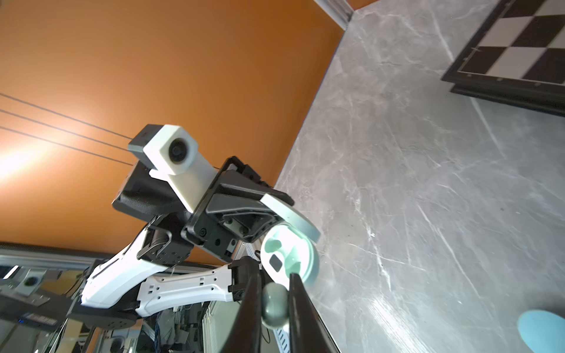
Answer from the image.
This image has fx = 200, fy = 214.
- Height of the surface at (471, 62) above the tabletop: 3.7 cm
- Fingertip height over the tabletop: 30.0 cm
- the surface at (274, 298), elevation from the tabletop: 30.3 cm
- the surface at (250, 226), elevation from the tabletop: 26.6 cm
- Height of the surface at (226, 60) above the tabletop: 29.4 cm
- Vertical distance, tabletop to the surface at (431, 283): 0.0 cm
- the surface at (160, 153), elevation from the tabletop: 36.4 cm
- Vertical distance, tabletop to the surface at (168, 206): 33.9 cm
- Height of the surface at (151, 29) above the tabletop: 48.6 cm
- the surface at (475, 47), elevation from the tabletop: 3.7 cm
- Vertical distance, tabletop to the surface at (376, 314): 0.0 cm
